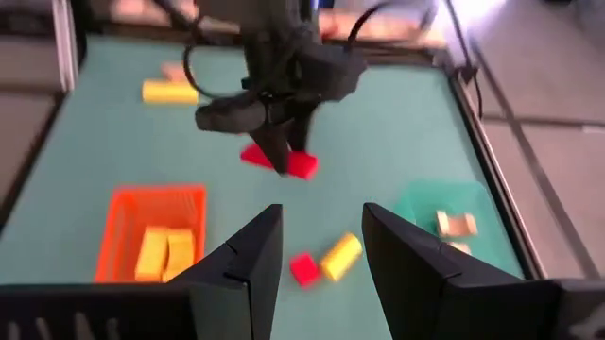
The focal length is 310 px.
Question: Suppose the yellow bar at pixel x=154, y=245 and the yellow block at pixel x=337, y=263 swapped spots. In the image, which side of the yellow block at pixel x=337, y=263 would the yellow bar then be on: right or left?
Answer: Right

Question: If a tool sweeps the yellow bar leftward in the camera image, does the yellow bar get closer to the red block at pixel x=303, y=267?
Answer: No

